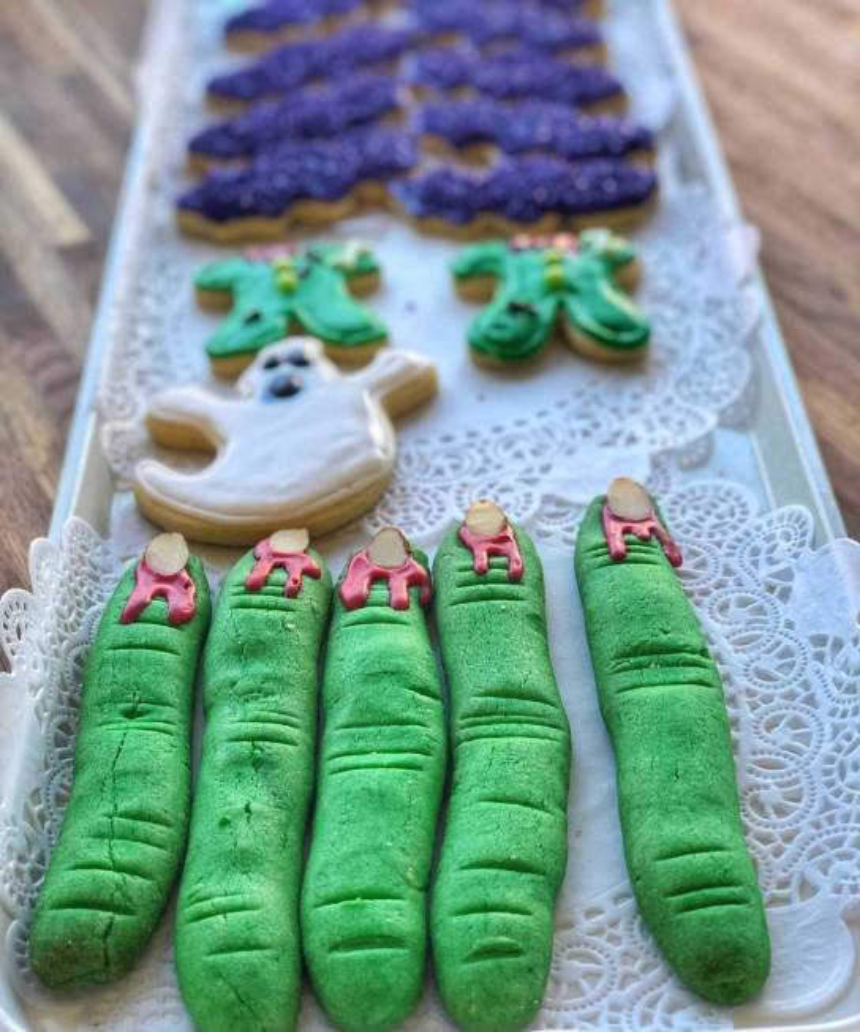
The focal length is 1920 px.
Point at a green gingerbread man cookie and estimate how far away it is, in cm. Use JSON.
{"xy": [554, 296], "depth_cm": 60.6}
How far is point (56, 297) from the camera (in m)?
0.64
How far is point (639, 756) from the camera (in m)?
0.47
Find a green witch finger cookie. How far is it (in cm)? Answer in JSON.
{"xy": [671, 749], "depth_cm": 47.2}
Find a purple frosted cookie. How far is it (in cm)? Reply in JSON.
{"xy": [525, 193], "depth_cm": 65.2}
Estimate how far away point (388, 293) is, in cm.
63.1
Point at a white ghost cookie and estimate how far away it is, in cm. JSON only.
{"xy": [280, 444], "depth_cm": 55.3}
